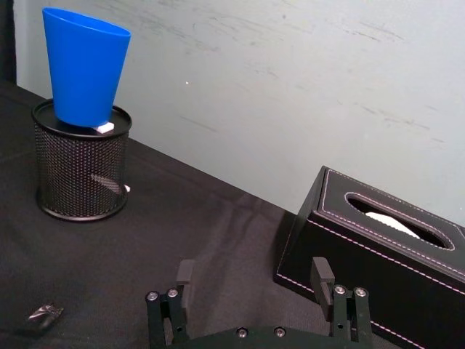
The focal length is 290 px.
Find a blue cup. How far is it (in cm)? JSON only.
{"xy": [86, 46], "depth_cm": 20.5}
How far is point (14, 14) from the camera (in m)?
0.756
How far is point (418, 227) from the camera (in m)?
0.312
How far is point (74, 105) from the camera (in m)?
0.231
